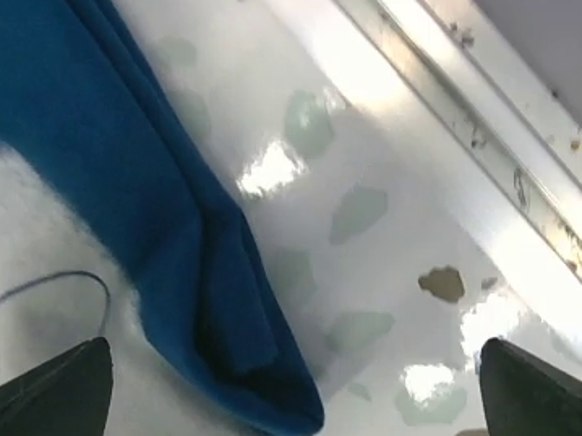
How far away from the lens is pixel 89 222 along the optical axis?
178mm

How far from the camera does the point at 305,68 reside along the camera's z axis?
0.189m

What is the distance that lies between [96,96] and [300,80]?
0.187 feet

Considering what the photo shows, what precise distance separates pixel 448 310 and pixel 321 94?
0.075 m

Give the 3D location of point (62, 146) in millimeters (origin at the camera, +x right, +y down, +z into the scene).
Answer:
(-61, -19, 173)

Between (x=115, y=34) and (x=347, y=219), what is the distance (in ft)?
0.271

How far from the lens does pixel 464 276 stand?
191 mm

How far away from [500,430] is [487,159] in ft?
0.292

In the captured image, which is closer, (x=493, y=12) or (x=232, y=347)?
(x=232, y=347)

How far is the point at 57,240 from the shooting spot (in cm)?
17.8

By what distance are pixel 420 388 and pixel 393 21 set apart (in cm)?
11.1

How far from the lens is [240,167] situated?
0.192 m

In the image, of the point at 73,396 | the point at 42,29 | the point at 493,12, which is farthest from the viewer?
the point at 493,12

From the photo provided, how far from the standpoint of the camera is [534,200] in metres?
0.197

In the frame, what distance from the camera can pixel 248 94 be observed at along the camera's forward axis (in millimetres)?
190

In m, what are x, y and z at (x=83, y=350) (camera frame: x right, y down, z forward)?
(-0.044, 0.029, 0.135)

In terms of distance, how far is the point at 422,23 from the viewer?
196mm

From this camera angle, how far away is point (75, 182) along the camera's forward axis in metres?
0.175

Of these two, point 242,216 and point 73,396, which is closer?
point 73,396

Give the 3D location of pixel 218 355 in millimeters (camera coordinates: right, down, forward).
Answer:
(-21, 39, 178)

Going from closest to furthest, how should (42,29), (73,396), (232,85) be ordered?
1. (73,396)
2. (42,29)
3. (232,85)

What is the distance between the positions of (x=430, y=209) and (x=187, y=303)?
0.250ft

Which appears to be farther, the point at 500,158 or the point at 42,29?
the point at 500,158
